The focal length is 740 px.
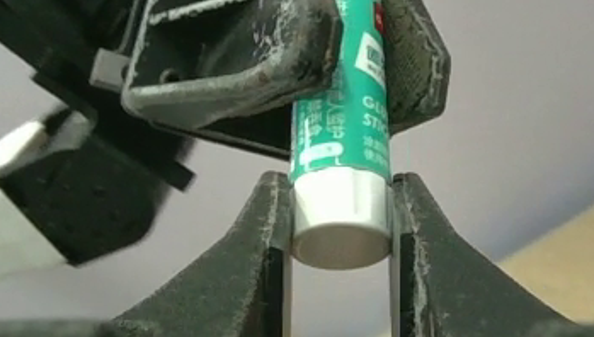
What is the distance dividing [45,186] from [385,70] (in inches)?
8.57

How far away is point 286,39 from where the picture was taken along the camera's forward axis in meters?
0.133

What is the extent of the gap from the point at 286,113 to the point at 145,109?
1.51 inches

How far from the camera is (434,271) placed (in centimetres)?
9.4

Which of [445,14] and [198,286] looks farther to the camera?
[445,14]

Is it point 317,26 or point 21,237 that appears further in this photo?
point 21,237

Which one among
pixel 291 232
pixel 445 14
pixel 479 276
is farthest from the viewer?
pixel 445 14

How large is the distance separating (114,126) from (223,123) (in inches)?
4.83

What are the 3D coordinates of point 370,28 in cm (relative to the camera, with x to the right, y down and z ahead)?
(1.5, -2.9, 14.8)

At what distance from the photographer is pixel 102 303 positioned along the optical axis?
824mm

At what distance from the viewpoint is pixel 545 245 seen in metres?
0.780

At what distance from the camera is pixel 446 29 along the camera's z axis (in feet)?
2.369

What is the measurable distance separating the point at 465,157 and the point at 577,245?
0.147m

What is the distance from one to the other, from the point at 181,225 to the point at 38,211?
457 mm

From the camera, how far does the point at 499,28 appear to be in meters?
0.726

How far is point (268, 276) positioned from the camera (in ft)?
0.320

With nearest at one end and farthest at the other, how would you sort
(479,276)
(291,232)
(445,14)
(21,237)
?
(479,276), (291,232), (21,237), (445,14)

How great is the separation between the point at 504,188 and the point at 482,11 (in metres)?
0.206

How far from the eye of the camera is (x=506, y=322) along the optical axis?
7.8 centimetres

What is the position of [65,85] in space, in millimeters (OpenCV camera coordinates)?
(-93, -34, 304)

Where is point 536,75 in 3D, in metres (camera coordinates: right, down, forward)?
(0.252, -0.097, 0.754)

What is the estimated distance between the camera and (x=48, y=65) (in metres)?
0.300

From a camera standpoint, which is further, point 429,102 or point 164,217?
point 164,217
